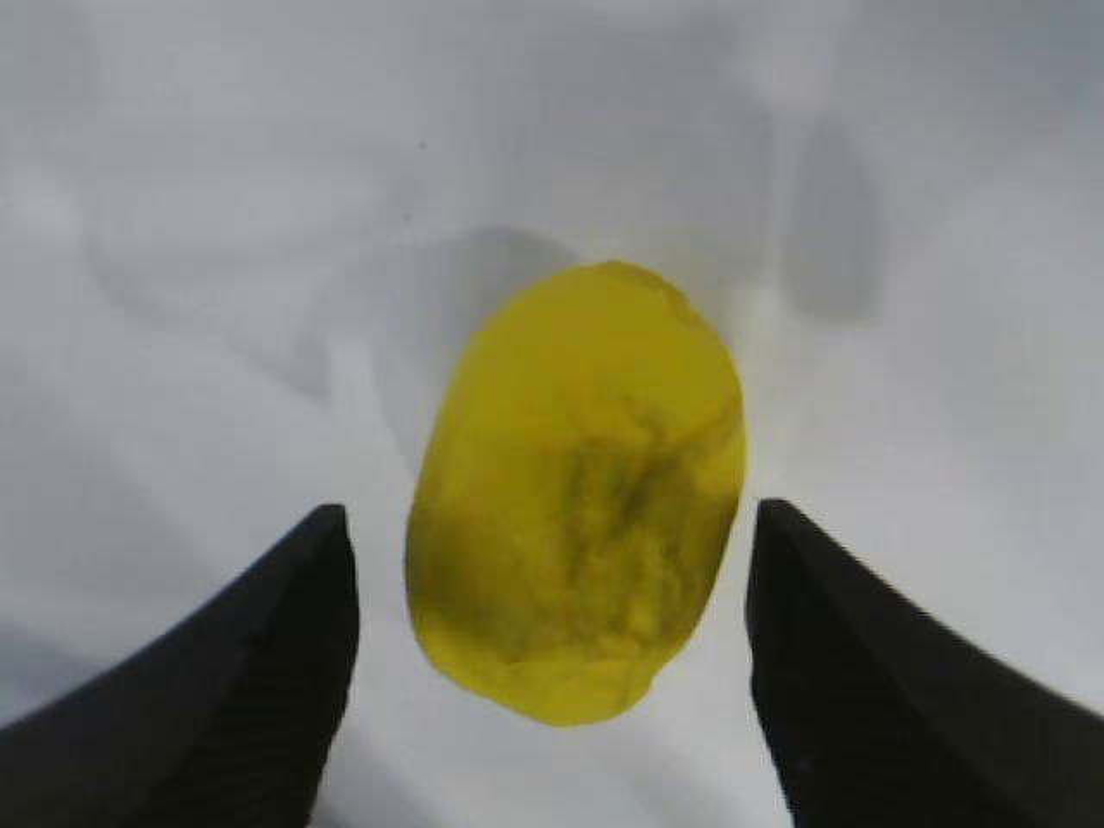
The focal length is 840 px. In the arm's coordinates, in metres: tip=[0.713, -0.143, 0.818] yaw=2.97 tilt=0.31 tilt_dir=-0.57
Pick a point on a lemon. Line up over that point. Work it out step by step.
Lemon: at (577, 520)
Spot straight below the gripper: (547, 560)
Gap right in the image ≈ 0.006 m
Gap up in the image ≈ 0.010 m
Image right, in the arm's axes = (cos(yaw), sin(yaw)) = (cos(2.97), sin(2.97)) = (-0.985, 0.171)
Image up, in the arm's axes = (-sin(yaw), cos(yaw)) = (-0.171, -0.985)
Move = gap right * image right + gap up * image up = 0.006 * (-0.985, 0.171) + 0.010 * (-0.171, -0.985) = (-0.008, -0.009) m
Target = tip + move = (0.713, -0.143) + (-0.008, -0.009) = (0.705, -0.152) m
Length of the move = sqrt((-0.008)^2 + (-0.009)^2) = 0.012 m
Lined up to begin with (within 0.02 m)? 0.012 < 0.02, so yes
